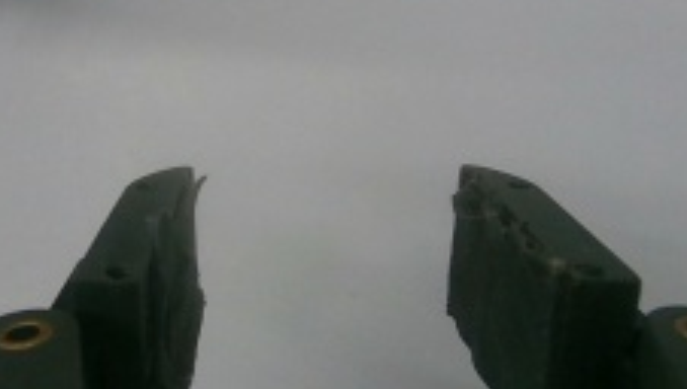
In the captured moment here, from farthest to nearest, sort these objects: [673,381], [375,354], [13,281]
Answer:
1. [13,281]
2. [375,354]
3. [673,381]

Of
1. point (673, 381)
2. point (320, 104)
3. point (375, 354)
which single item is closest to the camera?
point (673, 381)

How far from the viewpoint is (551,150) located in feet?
0.533

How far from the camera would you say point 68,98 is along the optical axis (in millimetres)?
214

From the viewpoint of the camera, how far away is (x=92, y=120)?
0.672 ft

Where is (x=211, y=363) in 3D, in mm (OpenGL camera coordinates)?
(-29, -37, -142)

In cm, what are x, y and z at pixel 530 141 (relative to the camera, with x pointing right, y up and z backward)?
(4.4, 1.3, -16.5)

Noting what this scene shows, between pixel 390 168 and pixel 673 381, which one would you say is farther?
pixel 390 168

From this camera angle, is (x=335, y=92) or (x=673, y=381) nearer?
(x=673, y=381)

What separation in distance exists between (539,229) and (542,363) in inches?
0.63

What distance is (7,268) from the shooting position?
17.1 centimetres

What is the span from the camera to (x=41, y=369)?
6.0 cm

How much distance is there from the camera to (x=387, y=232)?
0.156m

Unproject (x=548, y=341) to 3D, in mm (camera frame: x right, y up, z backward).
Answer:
(22, -16, -75)

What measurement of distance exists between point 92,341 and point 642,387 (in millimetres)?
57

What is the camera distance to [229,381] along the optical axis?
0.456 feet

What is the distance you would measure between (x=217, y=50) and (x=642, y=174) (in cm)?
13.1

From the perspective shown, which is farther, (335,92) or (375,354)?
(335,92)

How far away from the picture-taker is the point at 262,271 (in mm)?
155

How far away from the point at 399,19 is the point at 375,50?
0.015 metres

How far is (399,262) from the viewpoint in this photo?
0.150 meters

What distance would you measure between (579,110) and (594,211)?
0.102 ft
